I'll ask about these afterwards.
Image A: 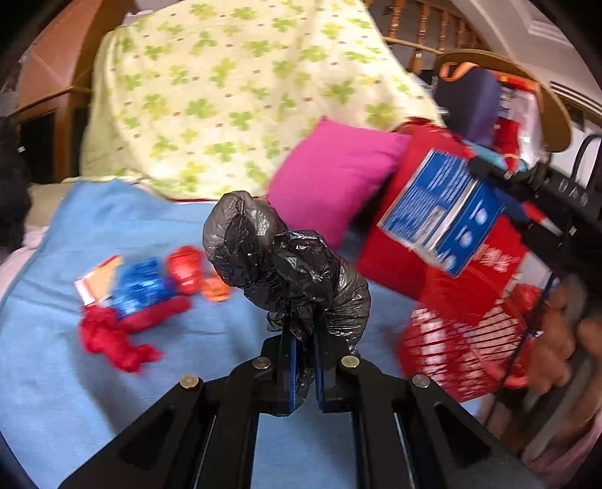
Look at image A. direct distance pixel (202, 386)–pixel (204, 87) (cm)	104.9
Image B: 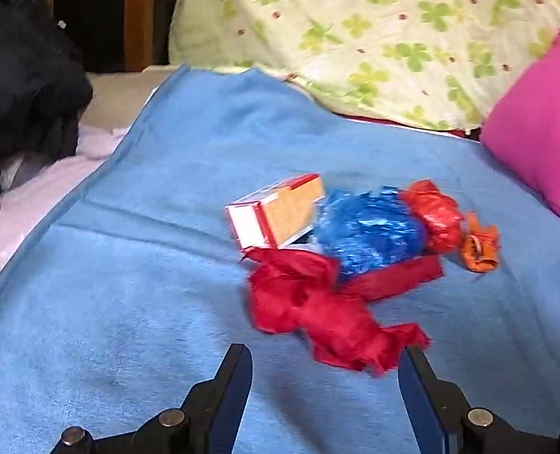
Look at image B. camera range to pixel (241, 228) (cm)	30.0
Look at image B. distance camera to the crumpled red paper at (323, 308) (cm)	21.4
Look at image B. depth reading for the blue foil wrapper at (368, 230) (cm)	26.1
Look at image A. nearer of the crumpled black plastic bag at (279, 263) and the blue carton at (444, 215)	crumpled black plastic bag
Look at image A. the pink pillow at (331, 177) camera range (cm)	51.0
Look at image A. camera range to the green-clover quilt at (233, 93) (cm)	76.6
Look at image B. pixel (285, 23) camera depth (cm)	74.3
